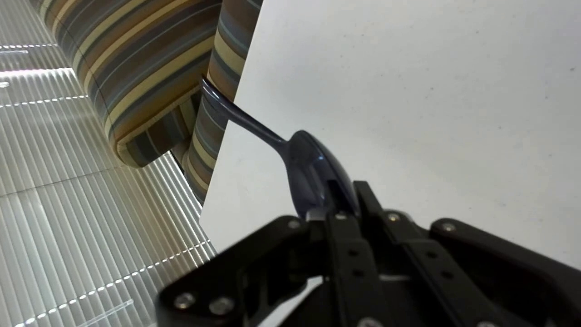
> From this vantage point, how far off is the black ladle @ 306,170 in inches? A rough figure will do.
7 in
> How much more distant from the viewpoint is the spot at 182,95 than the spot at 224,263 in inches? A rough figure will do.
20 in
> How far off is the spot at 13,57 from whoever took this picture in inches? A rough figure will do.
50 in
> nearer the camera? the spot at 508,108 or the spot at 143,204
The spot at 508,108
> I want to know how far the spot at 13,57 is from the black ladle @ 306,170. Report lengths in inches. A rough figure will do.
63 in
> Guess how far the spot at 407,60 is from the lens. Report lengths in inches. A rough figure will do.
9 in
